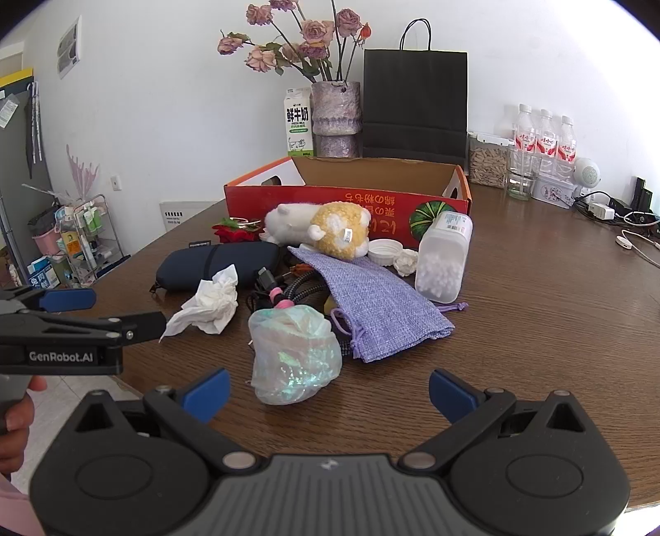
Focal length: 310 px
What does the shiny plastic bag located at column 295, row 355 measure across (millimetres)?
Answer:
It measures about 54 mm.
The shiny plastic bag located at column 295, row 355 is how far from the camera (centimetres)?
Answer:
Approximately 17.3 cm.
